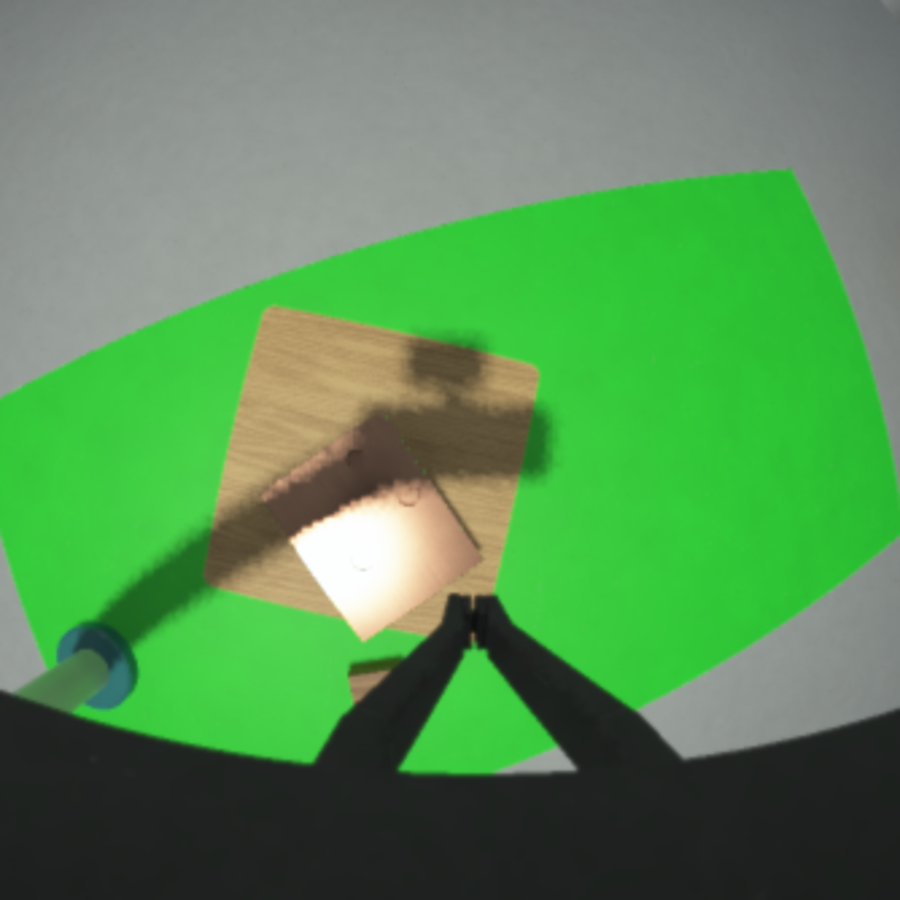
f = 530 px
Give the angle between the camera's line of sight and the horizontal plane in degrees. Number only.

82

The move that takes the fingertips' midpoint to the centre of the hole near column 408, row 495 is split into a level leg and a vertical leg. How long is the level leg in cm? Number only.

2.4

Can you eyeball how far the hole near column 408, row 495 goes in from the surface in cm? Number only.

1.2

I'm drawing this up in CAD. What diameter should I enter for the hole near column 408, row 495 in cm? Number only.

1.9

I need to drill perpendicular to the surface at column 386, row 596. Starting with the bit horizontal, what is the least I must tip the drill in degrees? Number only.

90

